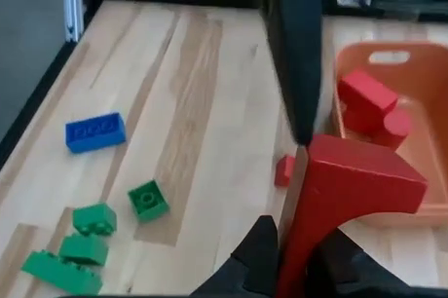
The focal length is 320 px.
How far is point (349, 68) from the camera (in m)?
0.37
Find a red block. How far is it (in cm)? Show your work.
Pixel: (366, 96)
Edges: (337, 87), (383, 118)
Apparent span = √((383 − 337)² + (118 − 87)²) = 55 px
Actual span ≈ 6.2 cm
Distance from the camera = focal length × actual span ÷ apparent span = 320 × 6.2 ÷ 55 = 36.1 cm
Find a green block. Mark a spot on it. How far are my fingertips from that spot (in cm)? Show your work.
Where the fingertips would meet: at (277, 230), depth ≈ 10.9 cm
Green block: at (70, 277), depth ≈ 28.0 cm
Ahead = object depth − fingertip depth = 28.0 − 10.9 = 17.1 cm
Right of the fingertips ≈ -16.8 cm
Down from the fingertips ≈ 7.1 cm
Straight-line distance = √(ahead² + right² + down²) = √(17.1² + (-16.8)² + 7.1²) = 25.0 cm
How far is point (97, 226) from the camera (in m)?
0.31
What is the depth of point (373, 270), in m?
0.07
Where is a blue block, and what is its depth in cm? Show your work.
Pixel: (93, 132)
Edges: (66, 140), (124, 126)
Apparent span = √((124 − 66)² + (140 − 126)²) = 60 px
Actual span ≈ 6.9 cm
Distance from the camera = focal length × actual span ÷ apparent span = 320 × 6.9 ÷ 60 = 36.8 cm
